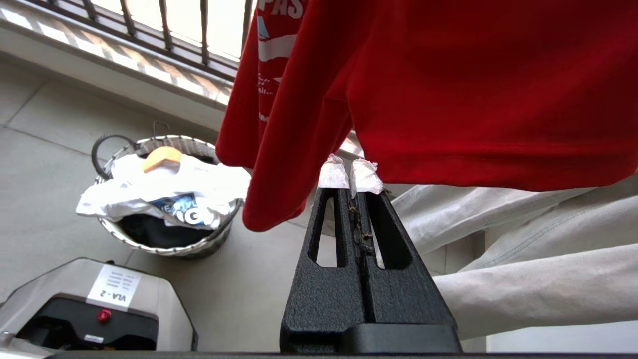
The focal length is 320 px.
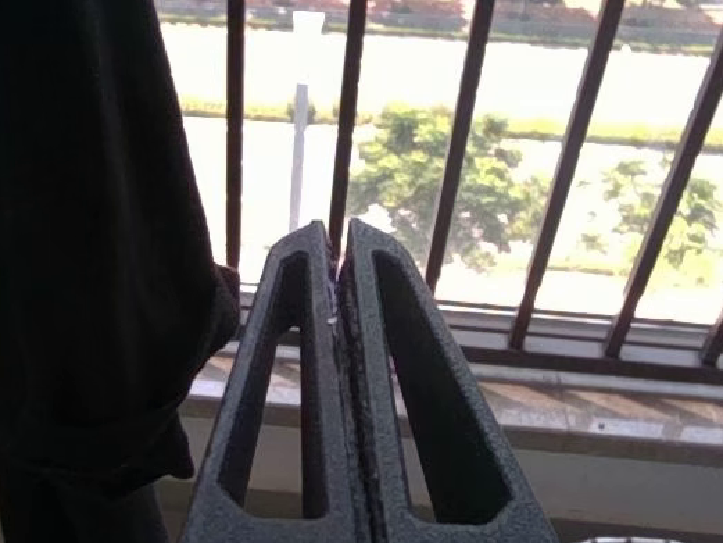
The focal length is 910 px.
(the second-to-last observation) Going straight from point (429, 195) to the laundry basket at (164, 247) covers 26 inches.
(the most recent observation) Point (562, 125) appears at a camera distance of 42 inches.
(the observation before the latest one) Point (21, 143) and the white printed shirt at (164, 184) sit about 27 inches from each other.
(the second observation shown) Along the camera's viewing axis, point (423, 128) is 43 inches out.
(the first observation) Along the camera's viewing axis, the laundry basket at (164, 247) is 32 inches out.
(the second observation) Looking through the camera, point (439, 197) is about 45 inches away.
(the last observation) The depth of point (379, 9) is 39 inches.
